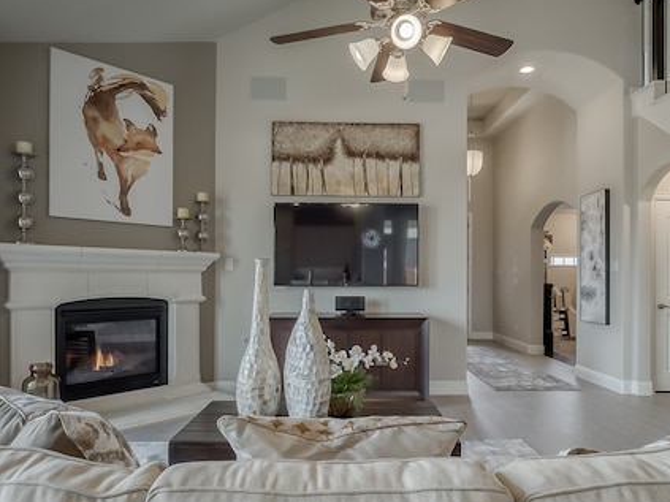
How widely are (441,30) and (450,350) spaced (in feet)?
9.20

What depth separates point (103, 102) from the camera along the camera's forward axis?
14.2 feet

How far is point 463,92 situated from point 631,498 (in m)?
4.59

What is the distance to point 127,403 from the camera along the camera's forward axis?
408 centimetres

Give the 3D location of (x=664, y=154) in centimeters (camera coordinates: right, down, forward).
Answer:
(300, -87, 434)

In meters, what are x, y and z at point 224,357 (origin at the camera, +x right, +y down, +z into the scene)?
(-1.07, 1.04, 4.68)

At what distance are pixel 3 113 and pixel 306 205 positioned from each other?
254cm

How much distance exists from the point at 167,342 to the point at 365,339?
1.80 metres

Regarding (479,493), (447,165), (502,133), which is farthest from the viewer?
(502,133)

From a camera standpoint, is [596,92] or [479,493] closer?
[479,493]

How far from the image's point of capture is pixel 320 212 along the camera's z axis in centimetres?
462

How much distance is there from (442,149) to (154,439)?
354cm

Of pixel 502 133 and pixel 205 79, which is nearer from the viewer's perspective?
pixel 205 79

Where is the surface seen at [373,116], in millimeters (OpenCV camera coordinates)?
(377, -1295, 4749)

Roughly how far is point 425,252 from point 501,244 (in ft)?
13.7

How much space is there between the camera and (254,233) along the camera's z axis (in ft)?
15.5

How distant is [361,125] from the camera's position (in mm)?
4732

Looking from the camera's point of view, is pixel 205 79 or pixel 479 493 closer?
pixel 479 493

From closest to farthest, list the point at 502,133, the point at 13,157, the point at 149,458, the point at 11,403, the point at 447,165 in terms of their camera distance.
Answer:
1. the point at 11,403
2. the point at 149,458
3. the point at 13,157
4. the point at 447,165
5. the point at 502,133

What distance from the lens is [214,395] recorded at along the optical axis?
4413 millimetres

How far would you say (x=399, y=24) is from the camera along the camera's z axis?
2900mm

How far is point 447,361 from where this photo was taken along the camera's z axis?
15.0 ft

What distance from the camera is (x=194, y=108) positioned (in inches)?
187
